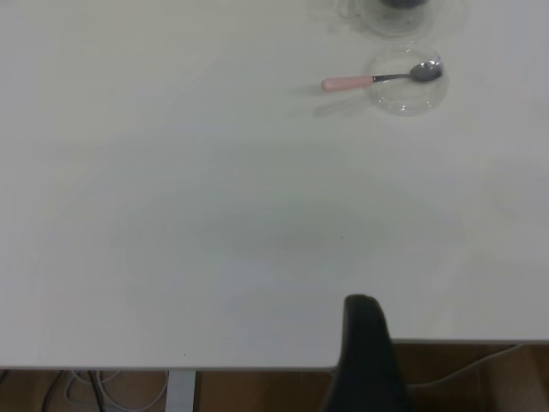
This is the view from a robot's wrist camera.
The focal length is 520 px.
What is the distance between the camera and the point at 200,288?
47.4 cm.
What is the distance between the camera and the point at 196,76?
57.6 cm.
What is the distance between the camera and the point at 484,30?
59.7 cm.
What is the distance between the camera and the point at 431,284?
47.3 cm.
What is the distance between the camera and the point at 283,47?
59.2 cm.
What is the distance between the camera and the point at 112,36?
60.2 cm.
